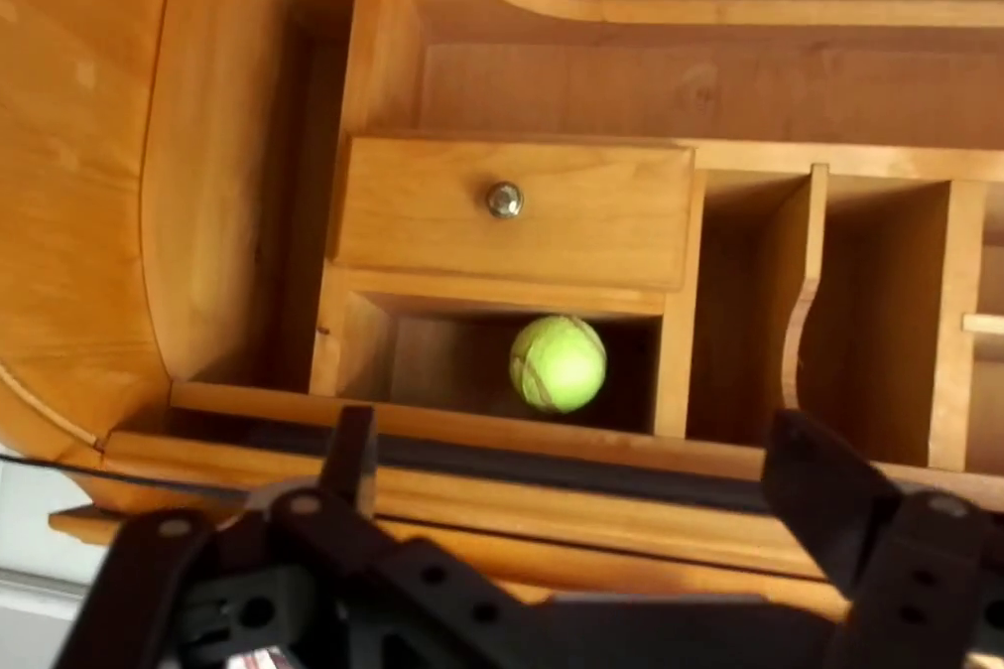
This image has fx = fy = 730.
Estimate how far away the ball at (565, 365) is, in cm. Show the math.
Physical span ≈ 6.2 cm
Endpoints: (509, 358), (605, 370)
Apparent span = sqrt((605 - 509)^2 + (370 - 358)^2) = 97 px
Distance = focal length * physical span / apparent span = 730 * 6.2 / 97 = 46.7 cm
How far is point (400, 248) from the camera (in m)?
0.449
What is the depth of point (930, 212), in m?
0.419
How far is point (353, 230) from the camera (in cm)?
45.4
